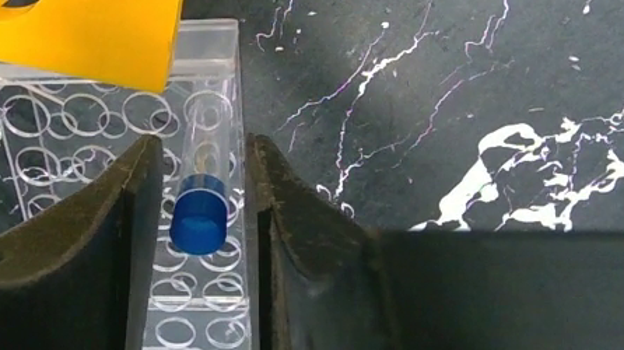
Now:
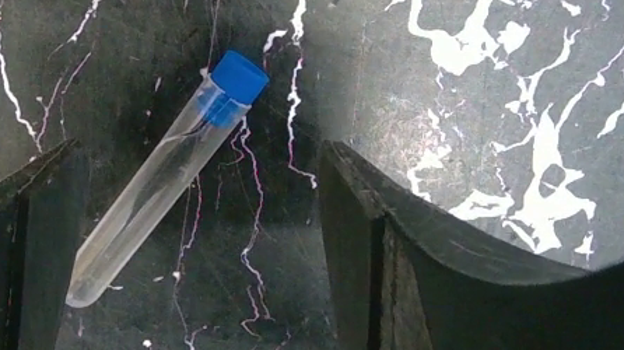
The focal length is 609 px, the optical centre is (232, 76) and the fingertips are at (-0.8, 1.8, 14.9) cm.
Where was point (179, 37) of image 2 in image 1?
out of view
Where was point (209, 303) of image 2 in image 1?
[454, 14]
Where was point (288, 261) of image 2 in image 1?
[535, 9]
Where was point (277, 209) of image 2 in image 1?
out of view
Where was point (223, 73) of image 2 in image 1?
out of view
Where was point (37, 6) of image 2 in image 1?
out of view
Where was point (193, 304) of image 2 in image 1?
[442, 9]
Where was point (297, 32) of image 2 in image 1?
out of view
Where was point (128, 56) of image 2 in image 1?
out of view
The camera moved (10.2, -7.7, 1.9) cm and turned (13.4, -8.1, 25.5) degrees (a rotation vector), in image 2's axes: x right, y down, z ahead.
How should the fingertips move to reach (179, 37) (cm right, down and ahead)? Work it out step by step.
Same point in image 1: out of view, so can't triangulate
Depth by eye ≈ 15.7 cm
Right of the camera = (x − centre x) × depth ÷ focal length = (179 − 232) × 15.7 ÷ 609 = -1.4 cm
Down from the camera = (y − centre y) × depth ÷ focal length = (37 − 76) × 15.7 ÷ 609 = -1.0 cm
From the fingertips = (right, down, depth) − fingertips = (-1.4, -1.0, 15.7) − (-0.8, 1.8, 14.9) = (-0.6, -2.8, 0.8) cm
Between the fingers? no
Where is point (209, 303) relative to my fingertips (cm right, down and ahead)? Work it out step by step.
Same point in image 1: (454, 14)
Lens distortion: small
Corrected for the turn = (454, 14) rotated by (-13.4, 8.1, -25.5) degrees = (531, 40)
Parallax in x = 531 − 209 = 322 px
Pixels from centre = 531 − 232 = 299 px
Depth = (focal length × move right − pixels from centre × move ahead) ÷ parallax = (609 × 10.2 − 299 × 1.9) ÷ 322 = (6211.8 − 568.1) ÷ 322 = 5643.7 ÷ 322 = 17.5 cm
Right of the camera = (x − centre x) × depth ÷ focal length = (209 − 232) × 17.5 ÷ 609 = -0.7 cm
Down from the camera = (y − centre y) × depth ÷ focal length = (303 − 76) × 17.5 ÷ 609 = 6.5 cm
From the fingertips = (right, down, depth) − fingertips = (-0.7, 6.5, 17.5) − (-0.8, 1.8, 14.9) = (0.1, 4.7, 2.6) cm
Between the fingers? no
